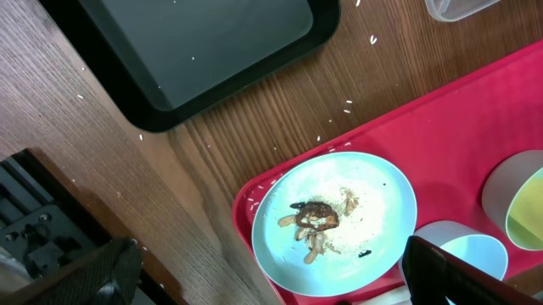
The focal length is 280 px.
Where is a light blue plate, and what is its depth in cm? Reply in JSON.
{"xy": [331, 278], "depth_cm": 33.5}
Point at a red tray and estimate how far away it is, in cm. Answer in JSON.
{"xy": [447, 135], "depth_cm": 30.2}
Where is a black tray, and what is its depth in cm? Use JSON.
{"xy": [149, 108], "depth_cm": 24.8}
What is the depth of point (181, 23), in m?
0.234
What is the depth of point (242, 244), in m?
0.317
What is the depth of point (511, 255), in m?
0.375
